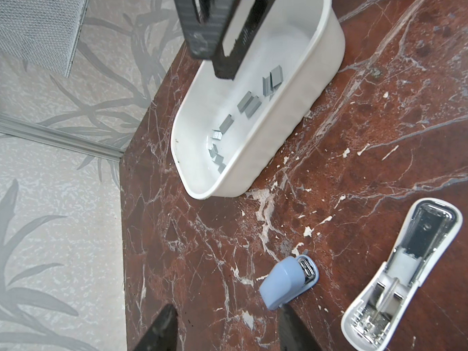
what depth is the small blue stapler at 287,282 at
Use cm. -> 20.1 cm
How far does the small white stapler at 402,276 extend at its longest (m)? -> 0.114 m
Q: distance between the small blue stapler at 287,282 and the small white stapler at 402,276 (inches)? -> 3.3 in
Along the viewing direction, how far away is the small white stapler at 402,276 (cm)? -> 16.0 cm
